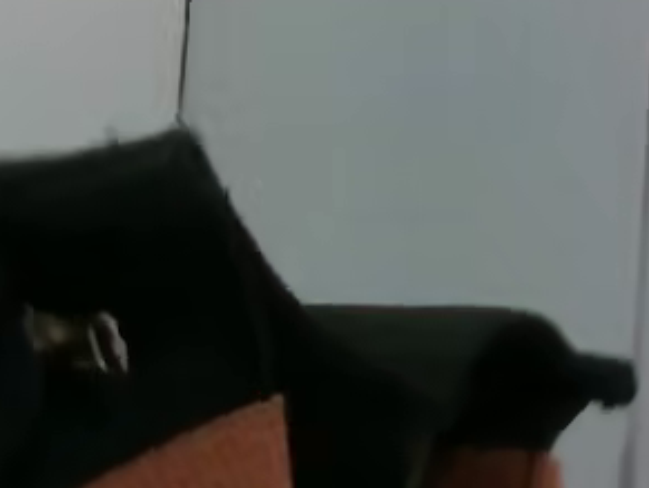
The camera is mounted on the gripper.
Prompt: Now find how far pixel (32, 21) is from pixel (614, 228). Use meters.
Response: That's roughly 0.38 meters.

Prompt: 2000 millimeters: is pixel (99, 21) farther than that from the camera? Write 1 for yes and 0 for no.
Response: 0

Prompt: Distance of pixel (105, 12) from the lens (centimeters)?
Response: Maybe 83 centimeters.

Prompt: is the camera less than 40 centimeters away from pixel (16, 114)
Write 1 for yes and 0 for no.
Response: 0

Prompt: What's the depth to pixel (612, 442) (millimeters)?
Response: Roughly 577 millimeters from the viewpoint.

